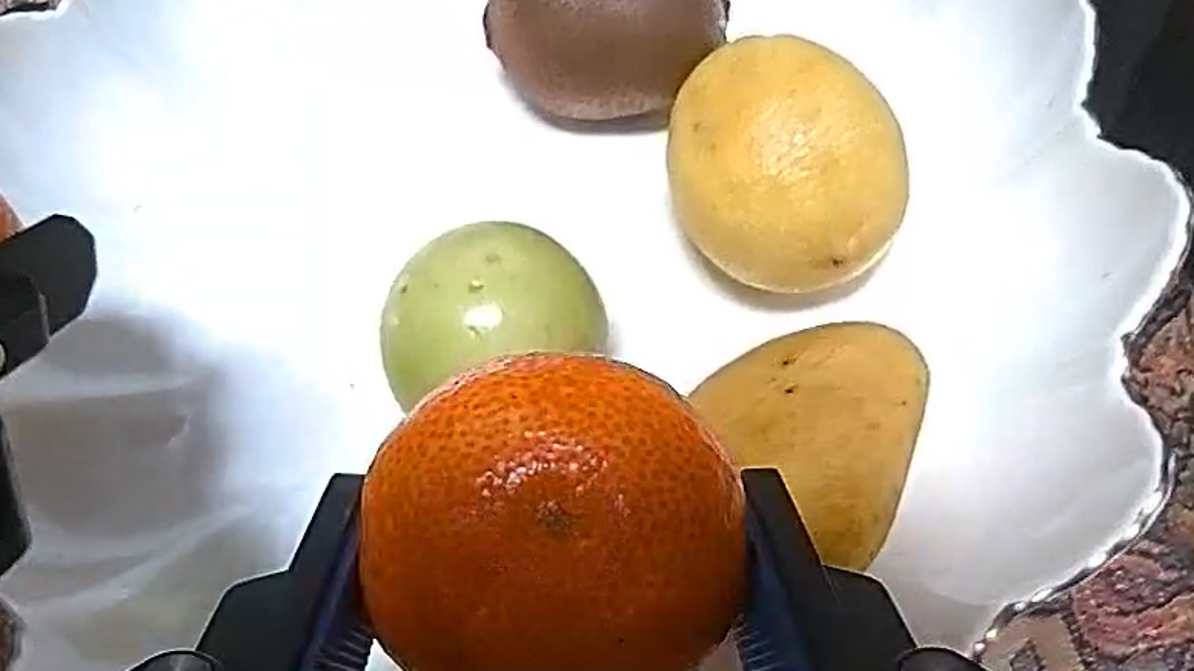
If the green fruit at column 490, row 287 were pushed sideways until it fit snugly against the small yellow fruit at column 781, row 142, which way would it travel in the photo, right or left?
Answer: Right
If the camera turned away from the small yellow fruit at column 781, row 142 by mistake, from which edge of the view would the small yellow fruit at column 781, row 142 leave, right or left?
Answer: Right
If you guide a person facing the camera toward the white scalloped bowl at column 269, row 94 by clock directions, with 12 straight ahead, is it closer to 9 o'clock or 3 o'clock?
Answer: 3 o'clock
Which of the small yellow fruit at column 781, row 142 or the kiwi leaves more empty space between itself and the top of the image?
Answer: The small yellow fruit
